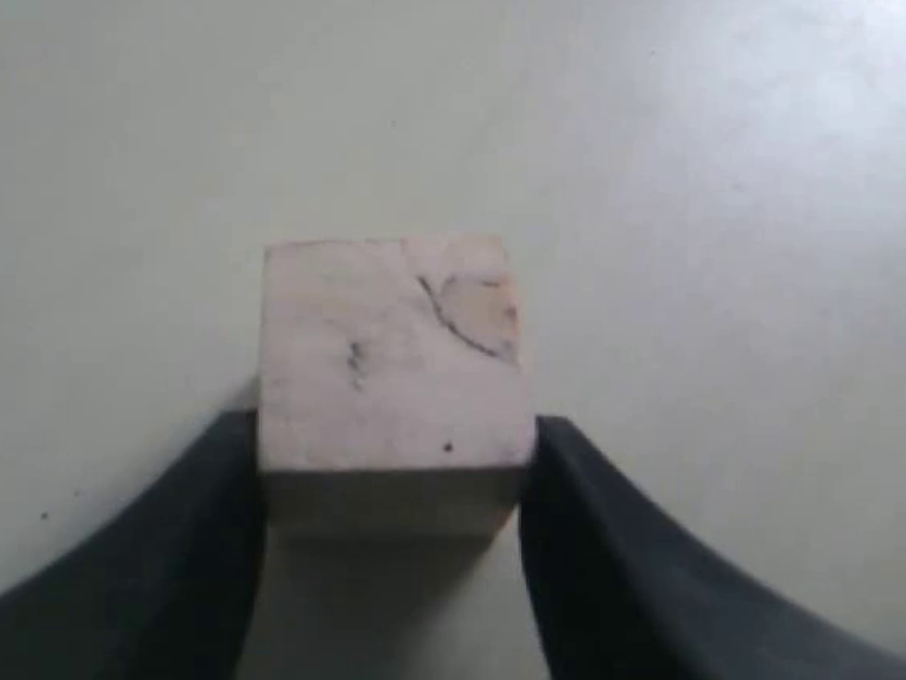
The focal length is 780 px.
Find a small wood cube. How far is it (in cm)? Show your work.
Position in the image: (399, 418)
Edge pixels: (262, 387), (526, 384)
Size in pixels = √((526 - 262)² + (387 - 384)²) = 264 px
Real size ≈ 3.5 cm
Distance = focal length · real size / size in pixels = 780 · 3.5 / 264 = 10.3 cm
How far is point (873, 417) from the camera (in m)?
0.16
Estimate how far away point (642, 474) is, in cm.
14.8
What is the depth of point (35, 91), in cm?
19.3
